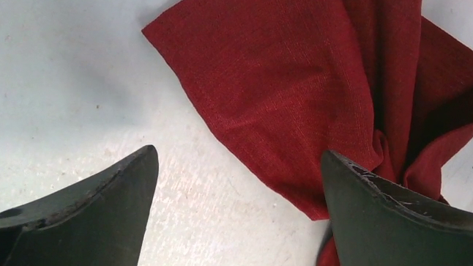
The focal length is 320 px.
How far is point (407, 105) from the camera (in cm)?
21.9
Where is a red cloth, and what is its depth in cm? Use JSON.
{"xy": [313, 64], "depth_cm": 18.5}
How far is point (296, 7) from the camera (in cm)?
17.5
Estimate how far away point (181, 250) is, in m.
0.209
